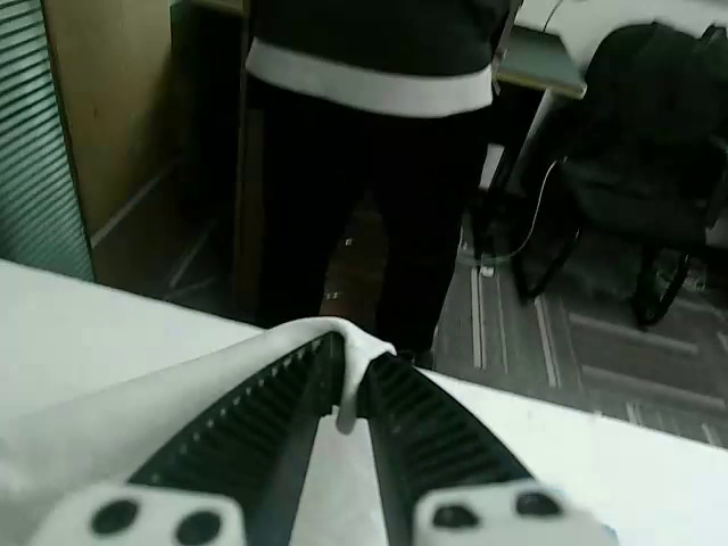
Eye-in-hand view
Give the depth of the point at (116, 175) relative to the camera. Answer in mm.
approximately 1320 mm
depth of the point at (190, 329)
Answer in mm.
approximately 537 mm
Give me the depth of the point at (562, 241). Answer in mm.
approximately 1733 mm
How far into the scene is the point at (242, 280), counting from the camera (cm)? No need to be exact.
approximately 149 cm
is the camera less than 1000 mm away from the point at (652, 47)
no
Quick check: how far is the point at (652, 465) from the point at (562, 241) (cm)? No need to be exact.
approximately 134 cm
